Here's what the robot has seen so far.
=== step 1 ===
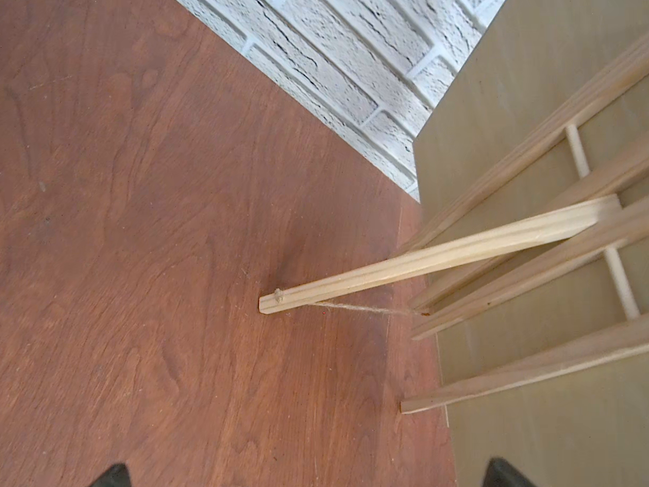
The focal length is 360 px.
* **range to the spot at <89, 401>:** 0.246 m
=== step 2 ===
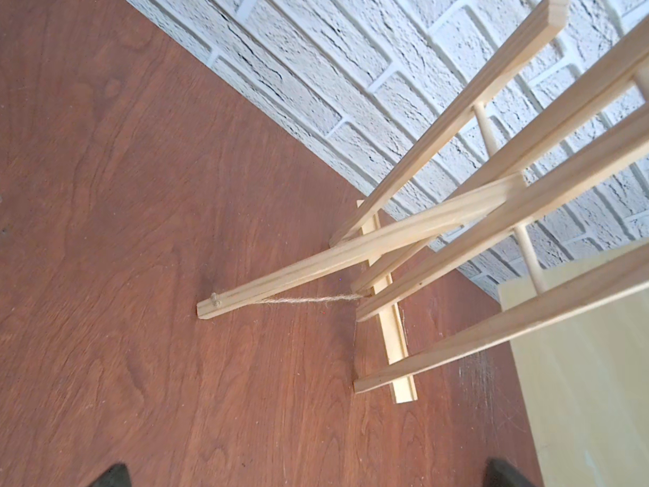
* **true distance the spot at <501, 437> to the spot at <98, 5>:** 0.798 m
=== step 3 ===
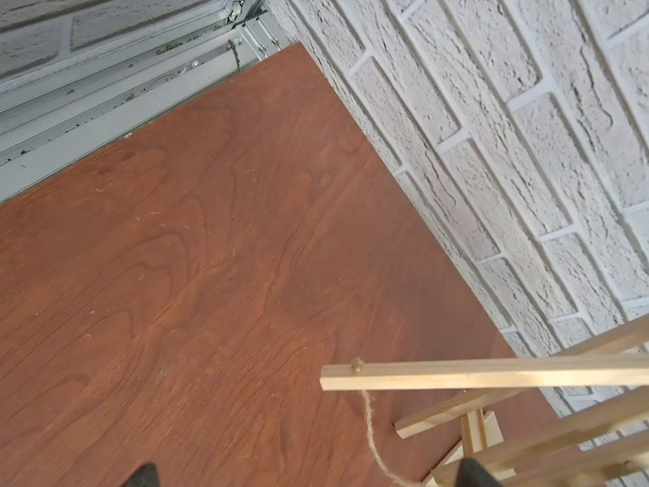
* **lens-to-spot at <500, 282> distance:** 0.556 m
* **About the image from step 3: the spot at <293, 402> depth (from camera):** 0.322 m
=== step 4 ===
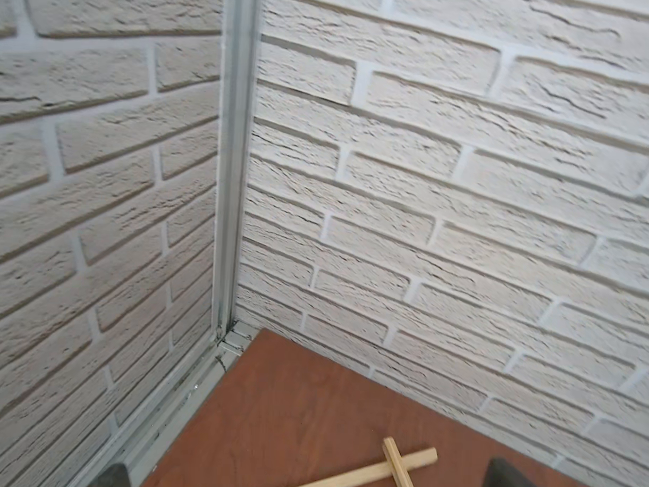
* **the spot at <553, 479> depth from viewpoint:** 0.542 m
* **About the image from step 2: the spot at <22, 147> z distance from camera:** 0.291 m
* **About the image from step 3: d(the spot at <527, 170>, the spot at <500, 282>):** 0.177 m
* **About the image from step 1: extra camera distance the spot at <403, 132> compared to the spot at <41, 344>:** 0.283 m
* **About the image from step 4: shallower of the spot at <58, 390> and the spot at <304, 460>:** The spot at <58, 390>
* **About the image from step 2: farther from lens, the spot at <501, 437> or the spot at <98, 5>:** The spot at <501, 437>
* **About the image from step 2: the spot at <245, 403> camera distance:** 0.333 m
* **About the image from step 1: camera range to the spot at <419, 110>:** 0.494 m
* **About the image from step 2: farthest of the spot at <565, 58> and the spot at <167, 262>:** The spot at <565, 58>
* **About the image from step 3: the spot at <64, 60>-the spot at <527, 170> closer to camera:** The spot at <64, 60>
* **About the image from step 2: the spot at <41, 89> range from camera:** 0.320 m
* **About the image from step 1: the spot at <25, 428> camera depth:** 0.220 m
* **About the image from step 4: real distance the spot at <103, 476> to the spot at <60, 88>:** 0.287 m
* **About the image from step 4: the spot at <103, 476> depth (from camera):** 0.080 m
